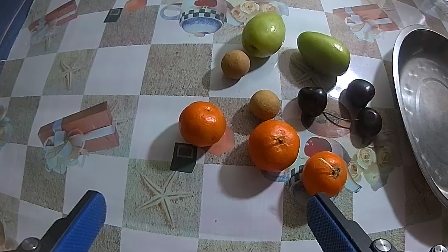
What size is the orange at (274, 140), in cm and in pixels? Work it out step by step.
Real size ≈ 3.8 cm
Endpoints: (269, 171), (278, 120)
Size in pixels = √((278 - 269)² + (171 - 120)²) = 52 px
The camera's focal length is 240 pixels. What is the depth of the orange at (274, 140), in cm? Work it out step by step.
Distance = focal length · real size / size in pixels = 240 · 3.8 / 52 = 17.5 cm
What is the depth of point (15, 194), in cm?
20.2
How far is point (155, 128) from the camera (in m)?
0.214
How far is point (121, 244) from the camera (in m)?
0.180
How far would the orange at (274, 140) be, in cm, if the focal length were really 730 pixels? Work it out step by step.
Distance = focal length · real size / size in pixels = 730 · 3.8 / 52 = 53.3 cm
